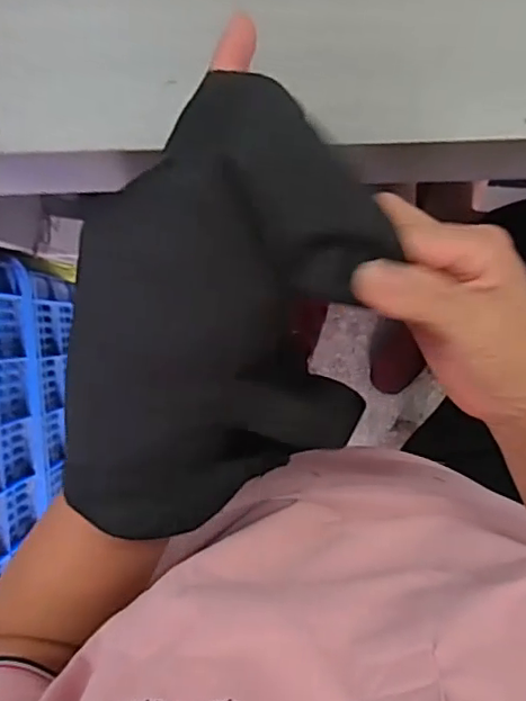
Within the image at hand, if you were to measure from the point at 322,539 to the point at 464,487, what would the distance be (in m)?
0.138

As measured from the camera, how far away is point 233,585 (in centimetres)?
30.5

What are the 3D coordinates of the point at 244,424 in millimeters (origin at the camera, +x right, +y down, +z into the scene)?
(-8, 38, 317)

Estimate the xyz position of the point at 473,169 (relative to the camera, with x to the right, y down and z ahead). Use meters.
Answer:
(0.172, -0.145, 0.527)

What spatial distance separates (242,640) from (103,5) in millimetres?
403

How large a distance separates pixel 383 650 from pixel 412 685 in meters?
0.023

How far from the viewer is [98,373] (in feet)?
1.041

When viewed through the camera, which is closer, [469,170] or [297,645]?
[297,645]

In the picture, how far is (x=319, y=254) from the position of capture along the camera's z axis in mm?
270

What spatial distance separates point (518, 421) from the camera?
0.315 meters

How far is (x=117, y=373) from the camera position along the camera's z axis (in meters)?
0.316

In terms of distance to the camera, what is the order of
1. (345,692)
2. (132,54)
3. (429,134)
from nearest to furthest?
(345,692) → (132,54) → (429,134)

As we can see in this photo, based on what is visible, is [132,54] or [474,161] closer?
[132,54]

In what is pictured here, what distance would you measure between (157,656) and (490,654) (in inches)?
5.23

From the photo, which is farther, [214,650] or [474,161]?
[474,161]

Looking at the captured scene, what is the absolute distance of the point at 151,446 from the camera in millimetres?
321

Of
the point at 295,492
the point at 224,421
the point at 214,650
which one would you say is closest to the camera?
the point at 214,650

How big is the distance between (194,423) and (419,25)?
36.0cm

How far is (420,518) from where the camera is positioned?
0.388 meters

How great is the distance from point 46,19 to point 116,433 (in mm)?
281

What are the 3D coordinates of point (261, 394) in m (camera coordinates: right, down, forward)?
(0.000, 0.023, 0.313)

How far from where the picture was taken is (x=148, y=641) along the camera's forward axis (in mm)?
261

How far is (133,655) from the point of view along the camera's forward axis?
0.253 metres
